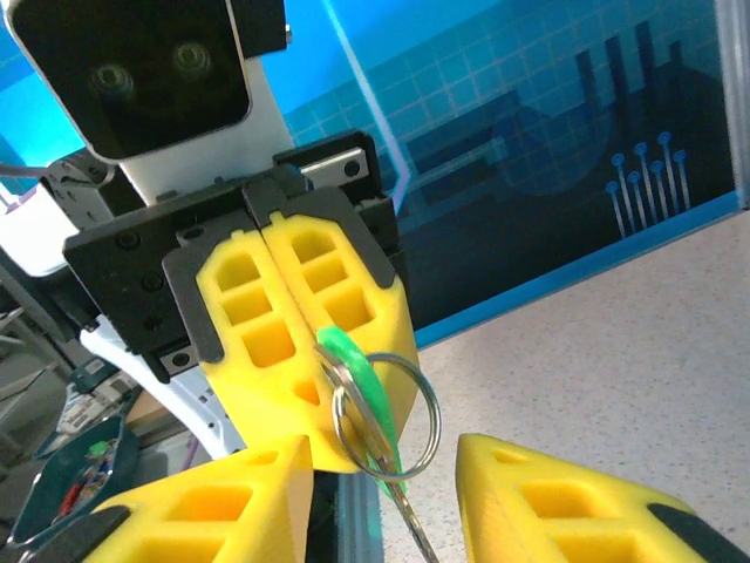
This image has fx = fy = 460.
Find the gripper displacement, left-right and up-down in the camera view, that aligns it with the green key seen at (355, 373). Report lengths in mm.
left: 5 and up: 18
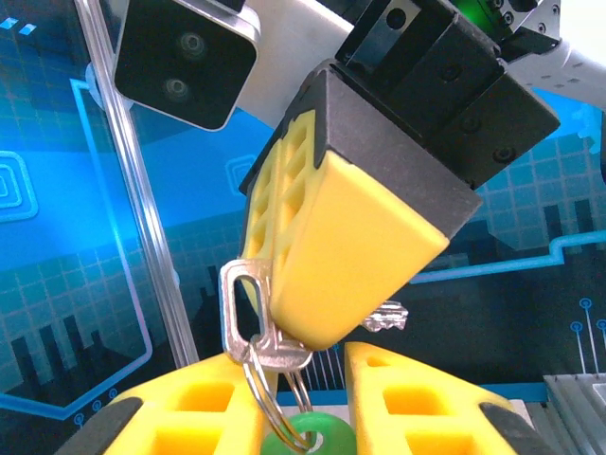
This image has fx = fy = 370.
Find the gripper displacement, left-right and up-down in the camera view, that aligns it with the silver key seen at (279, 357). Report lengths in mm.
left: 6 and up: 15
